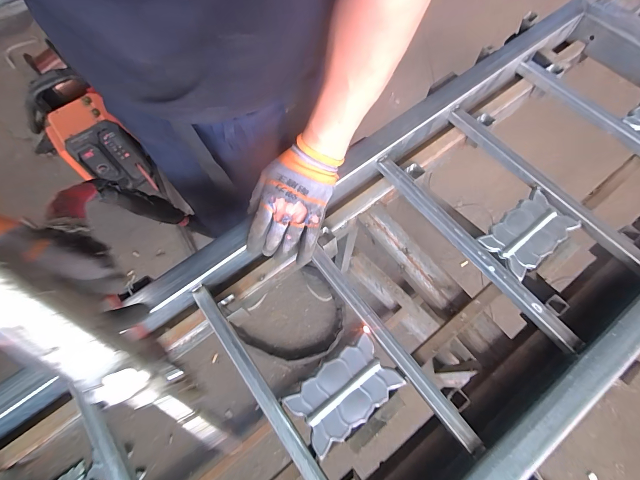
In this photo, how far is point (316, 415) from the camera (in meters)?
0.383

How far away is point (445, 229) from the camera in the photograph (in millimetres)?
477

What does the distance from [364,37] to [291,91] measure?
179 mm

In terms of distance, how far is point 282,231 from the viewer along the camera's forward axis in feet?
1.428

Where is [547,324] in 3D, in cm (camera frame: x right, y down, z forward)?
(29.8, 11.1, 42.0)

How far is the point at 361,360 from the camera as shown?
40.7cm

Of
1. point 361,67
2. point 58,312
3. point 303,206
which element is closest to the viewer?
point 58,312

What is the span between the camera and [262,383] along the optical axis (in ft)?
1.316

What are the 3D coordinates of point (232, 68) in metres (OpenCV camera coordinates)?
(-0.080, -0.156, 0.292)

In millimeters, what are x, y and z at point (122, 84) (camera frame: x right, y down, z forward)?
(-211, -167, 342)

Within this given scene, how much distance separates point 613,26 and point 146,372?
946 mm

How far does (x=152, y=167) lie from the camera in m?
1.407

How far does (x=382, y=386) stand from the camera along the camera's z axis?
0.395 meters

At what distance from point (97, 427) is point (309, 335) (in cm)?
89.9

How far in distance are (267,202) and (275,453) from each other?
104.6 cm

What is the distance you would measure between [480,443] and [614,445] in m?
1.272

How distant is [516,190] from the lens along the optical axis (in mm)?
1382

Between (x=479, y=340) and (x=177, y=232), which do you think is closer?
(x=479, y=340)

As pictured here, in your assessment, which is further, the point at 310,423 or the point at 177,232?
the point at 177,232

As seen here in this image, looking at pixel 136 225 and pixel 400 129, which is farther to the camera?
pixel 136 225

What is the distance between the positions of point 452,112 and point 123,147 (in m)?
1.262

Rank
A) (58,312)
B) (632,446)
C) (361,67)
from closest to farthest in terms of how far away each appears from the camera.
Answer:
(58,312)
(361,67)
(632,446)

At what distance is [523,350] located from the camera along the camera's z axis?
1.418 feet
